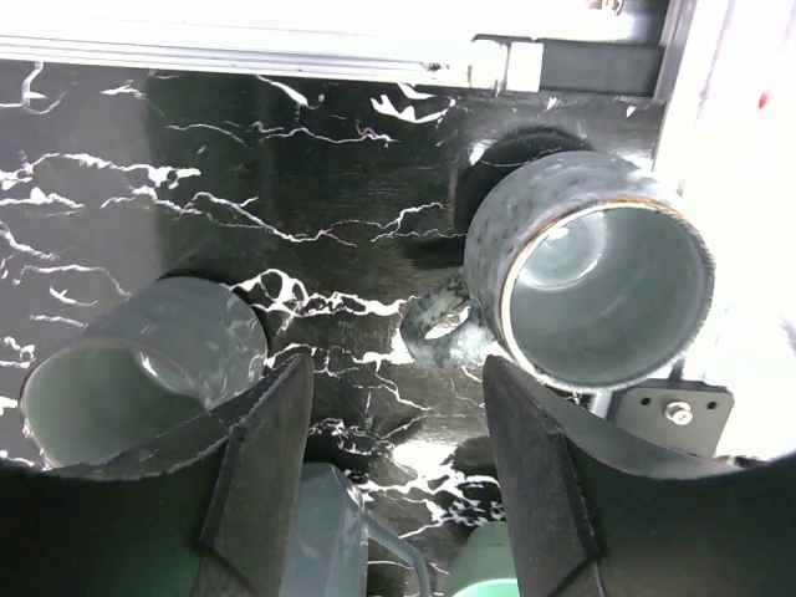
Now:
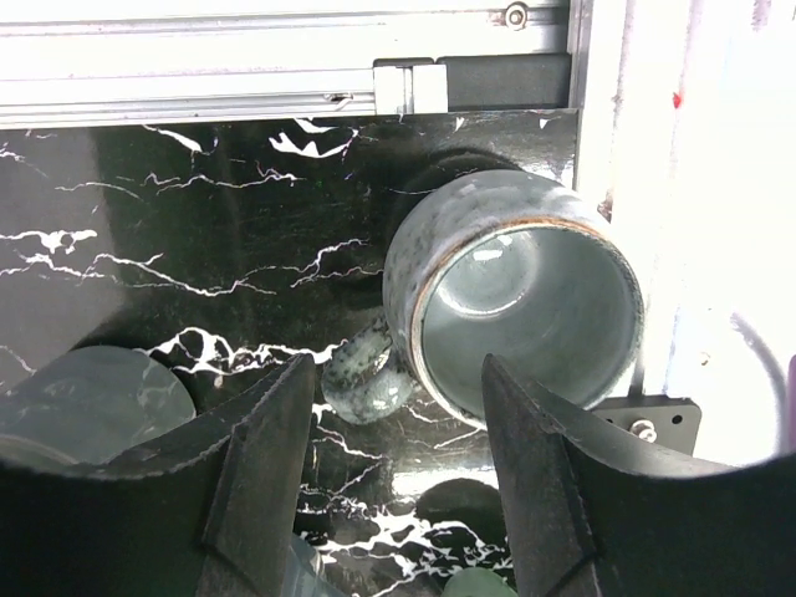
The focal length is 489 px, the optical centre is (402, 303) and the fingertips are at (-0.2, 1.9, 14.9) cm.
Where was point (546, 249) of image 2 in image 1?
[615, 231]
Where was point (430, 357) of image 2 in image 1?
[512, 316]
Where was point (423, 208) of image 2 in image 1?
[516, 179]
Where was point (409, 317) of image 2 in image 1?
[503, 276]
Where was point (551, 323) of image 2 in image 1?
[612, 301]
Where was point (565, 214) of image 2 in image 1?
[657, 198]
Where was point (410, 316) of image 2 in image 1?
[504, 275]
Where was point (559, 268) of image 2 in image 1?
[625, 249]
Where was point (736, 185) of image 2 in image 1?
out of view
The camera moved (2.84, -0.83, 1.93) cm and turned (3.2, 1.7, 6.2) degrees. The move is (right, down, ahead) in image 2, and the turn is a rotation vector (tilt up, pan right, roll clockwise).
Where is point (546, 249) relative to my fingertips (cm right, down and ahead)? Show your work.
Match in image 1: (615, 231)
Lens distortion: small
With the camera's turn undone = (615, 231) rotated by (-3.2, -1.7, -6.2) degrees = (589, 238)
Disparity in x = 589 - 546 = 43 px
Pixels from centre = 589 - 402 = 187 px
Depth = (focal length * move right - pixels from centre * move ahead) / disparity = (489 * 2.84 - 187 * 1.93) / 43 = (1388.76 - 360.91) / 43 = 1027.85 / 43 = 23.9 cm
Right of the camera = (x - centre x) * depth / focal length = (546 - 402) * 23.9 / 489 = 7.0 cm
Down from the camera = (y - centre y) * depth / focal length = (249 - 303) * 23.9 / 489 = -2.6 cm
From the fingertips = (right, down, depth) - fingertips = (7.0, -2.6, 23.9) - (-0.2, 1.9, 14.9) = (7.2, -4.5, 9.0) cm
Between the fingers? no
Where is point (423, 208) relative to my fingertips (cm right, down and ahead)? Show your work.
Match in image 1: (516, 179)
Lens distortion: small
With the camera's turn undone = (516, 179) rotated by (-3.2, -1.7, -6.2) degrees = (487, 198)
Disparity in x = 487 - 423 = 64 px
Pixels from centre = 487 - 402 = 85 px
Depth = (focal length * move right - pixels from centre * move ahead) / disparity = (489 * 2.84 - 85 * 1.93) / 64 = (1388.76 - 164.05) / 64 = 1224.71 / 64 = 19.1 cm
Right of the camera = (x - centre x) * depth / focal length = (423 - 402) * 19.1 / 489 = 0.8 cm
Down from the camera = (y - centre y) * depth / focal length = (208 - 303) * 19.1 / 489 = -3.7 cm
From the fingertips = (right, down, depth) - fingertips = (0.8, -3.7, 19.1) - (-0.2, 1.9, 14.9) = (1.0, -5.6, 4.2) cm
Between the fingers? no
